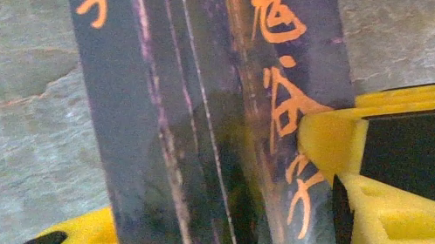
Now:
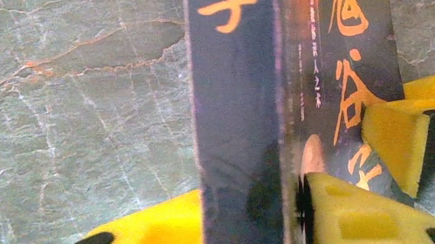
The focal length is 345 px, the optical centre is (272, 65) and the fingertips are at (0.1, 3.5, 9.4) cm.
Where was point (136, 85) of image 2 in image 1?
[8, 129]
